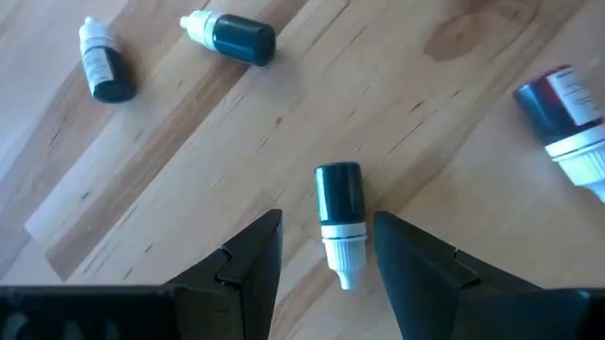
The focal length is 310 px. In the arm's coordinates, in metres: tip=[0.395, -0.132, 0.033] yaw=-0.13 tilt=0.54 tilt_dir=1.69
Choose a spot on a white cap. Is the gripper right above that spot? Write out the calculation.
White cap: at (346, 252)
Spot straight below the gripper: (334, 225)
Offset right in the picture ≈ 0.004 m
Offset up in the picture ≈ -0.010 m
Picture right, in the arm's axes = (cos(yaw), sin(yaw)) = (cos(-0.13), sin(-0.13)) = (0.992, -0.130)
Picture up, in the arm's axes = (-sin(yaw), cos(yaw)) = (0.130, 0.992)
Move = offset right × picture right + offset up × picture up = 0.004 × (0.992, -0.130) + (-0.010) × (0.130, 0.992) = (0.003, -0.010) m
Target = tip + move = (0.395, -0.132) + (0.003, -0.010) = (0.398, -0.142) m
Distance to move = √(0.003² + (-0.010)²) = 0.010 m
Lined up (within 0.02 m)? 0.010 < 0.02, so yes
